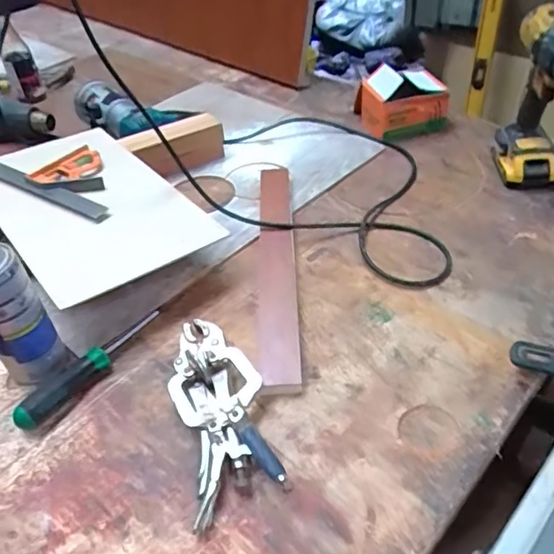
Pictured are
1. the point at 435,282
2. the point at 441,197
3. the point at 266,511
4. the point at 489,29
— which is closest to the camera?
the point at 266,511

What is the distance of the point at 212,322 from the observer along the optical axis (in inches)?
26.56

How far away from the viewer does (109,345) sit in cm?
64.6

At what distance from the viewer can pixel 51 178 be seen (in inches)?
30.30

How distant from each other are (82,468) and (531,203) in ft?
2.263

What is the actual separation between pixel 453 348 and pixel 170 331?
1.097 feet

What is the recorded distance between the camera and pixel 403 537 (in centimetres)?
46.8

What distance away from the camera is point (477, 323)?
63.9cm

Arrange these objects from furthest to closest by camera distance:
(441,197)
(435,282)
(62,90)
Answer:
(62,90) → (441,197) → (435,282)

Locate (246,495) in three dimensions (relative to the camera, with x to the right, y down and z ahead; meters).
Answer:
(-0.029, 0.203, 0.503)

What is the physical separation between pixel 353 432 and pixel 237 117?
0.714m

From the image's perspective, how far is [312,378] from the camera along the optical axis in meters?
0.598

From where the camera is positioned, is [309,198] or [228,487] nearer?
[228,487]

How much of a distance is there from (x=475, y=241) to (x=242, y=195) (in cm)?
35.5

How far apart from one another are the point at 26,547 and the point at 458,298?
20.85 inches

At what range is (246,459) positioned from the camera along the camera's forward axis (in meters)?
0.520

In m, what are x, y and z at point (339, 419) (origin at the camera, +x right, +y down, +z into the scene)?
(0.064, 0.147, 0.559)

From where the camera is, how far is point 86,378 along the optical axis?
60.4 centimetres

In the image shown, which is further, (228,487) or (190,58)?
(190,58)

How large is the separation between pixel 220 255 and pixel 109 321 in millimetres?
179

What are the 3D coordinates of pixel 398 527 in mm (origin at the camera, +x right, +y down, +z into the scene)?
(106, 220, 476)

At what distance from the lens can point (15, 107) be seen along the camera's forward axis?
1012 millimetres

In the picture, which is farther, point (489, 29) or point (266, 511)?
point (489, 29)
